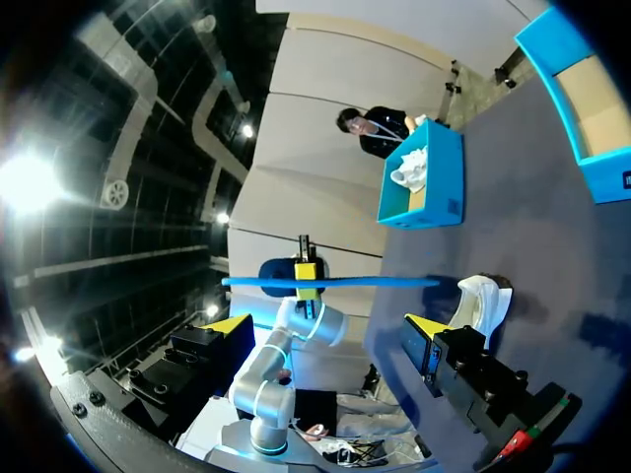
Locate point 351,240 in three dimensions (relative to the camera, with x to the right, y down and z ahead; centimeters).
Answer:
(20.2, -1.3, 186.4)

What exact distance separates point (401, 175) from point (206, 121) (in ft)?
16.451

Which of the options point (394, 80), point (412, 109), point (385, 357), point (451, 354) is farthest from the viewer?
point (412, 109)

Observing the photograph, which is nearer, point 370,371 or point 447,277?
point 447,277

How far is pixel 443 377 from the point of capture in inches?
2.45

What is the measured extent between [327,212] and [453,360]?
1880 millimetres

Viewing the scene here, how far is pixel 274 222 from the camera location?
1800 millimetres

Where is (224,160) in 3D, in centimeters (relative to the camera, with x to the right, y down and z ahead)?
(-278.3, -218.8, 471.4)

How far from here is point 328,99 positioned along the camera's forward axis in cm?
171.2

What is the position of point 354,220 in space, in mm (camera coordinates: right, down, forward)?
(237, -208, 1930)

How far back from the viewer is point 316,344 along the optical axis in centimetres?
213.7

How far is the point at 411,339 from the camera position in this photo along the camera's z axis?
0.100 meters

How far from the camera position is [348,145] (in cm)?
190.2

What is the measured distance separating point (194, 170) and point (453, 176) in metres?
5.324

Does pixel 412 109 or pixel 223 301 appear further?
pixel 223 301

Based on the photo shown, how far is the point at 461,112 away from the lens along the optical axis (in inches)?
56.75

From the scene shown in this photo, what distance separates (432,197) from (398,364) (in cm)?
59.9

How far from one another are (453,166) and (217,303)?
247.98 inches

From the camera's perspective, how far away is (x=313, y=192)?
1952mm

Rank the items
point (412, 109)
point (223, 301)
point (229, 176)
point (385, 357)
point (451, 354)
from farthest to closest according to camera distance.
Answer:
point (223, 301), point (229, 176), point (412, 109), point (385, 357), point (451, 354)

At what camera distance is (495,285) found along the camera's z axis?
1.000 ft

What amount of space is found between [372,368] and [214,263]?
4847mm

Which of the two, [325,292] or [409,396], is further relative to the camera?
[325,292]
